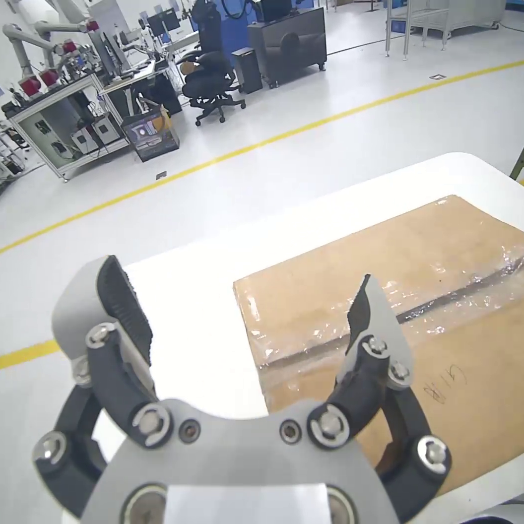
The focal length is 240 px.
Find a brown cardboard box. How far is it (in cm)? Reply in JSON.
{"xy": [429, 317], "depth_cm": 21.3}
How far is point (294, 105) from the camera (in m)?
2.517
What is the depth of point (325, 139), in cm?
193.9
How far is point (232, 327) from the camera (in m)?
0.450
